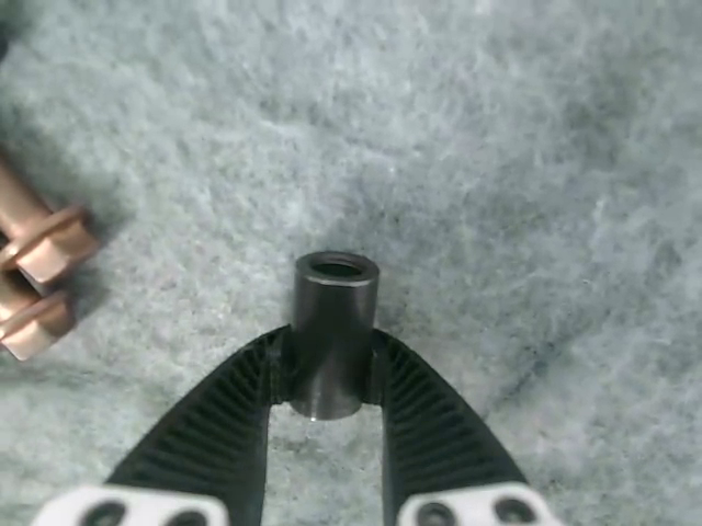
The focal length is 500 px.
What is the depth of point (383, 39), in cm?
10.2
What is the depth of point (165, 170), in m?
0.110
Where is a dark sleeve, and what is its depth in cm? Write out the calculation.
Pixel: (332, 311)
Edge pixels: (333, 419), (334, 251)
Apparent span = sqrt((334 - 333)^2 + (419 - 251)^2) = 168 px
Actual span ≈ 3.7 cm
Distance = focal length * actual span / apparent span = 500 * 3.7 / 168 = 11.0 cm
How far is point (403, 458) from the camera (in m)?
0.087
